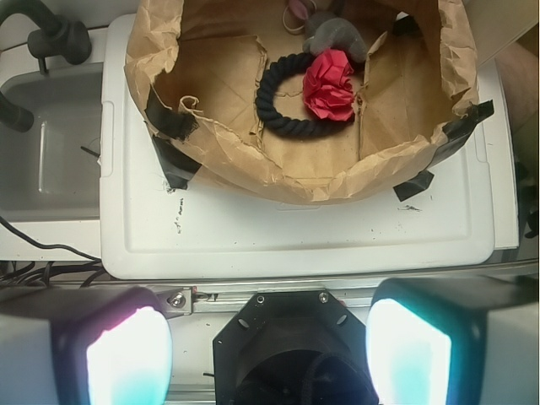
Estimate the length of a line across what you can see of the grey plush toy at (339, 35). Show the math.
True size ≈ 5.8 cm
Edge pixels: (305, 30), (363, 40)
Size in pixels = sqrt((363 - 305)^2 + (40 - 30)^2) = 59 px
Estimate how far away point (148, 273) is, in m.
0.29
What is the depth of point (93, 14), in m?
0.30
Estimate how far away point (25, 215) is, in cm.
31.3
